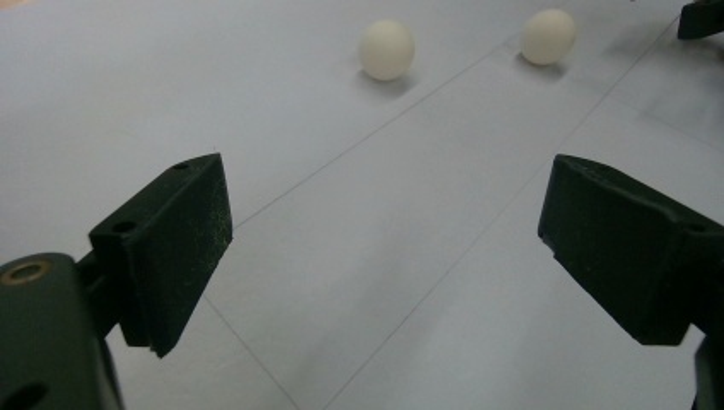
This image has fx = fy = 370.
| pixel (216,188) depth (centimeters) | 9 |
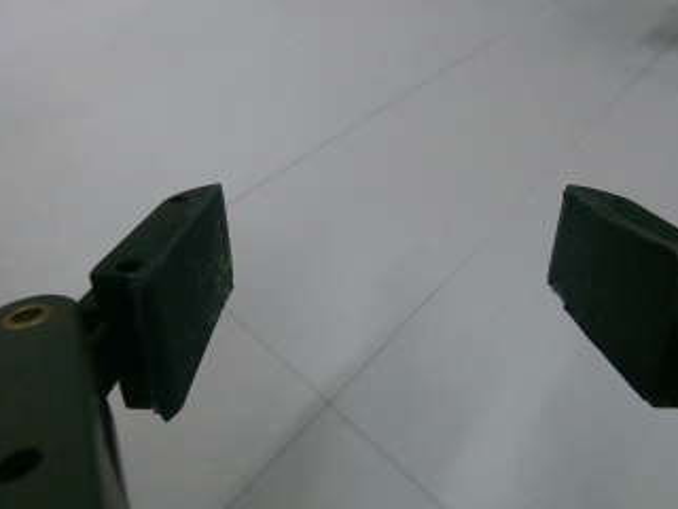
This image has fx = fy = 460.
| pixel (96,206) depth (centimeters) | 19 |
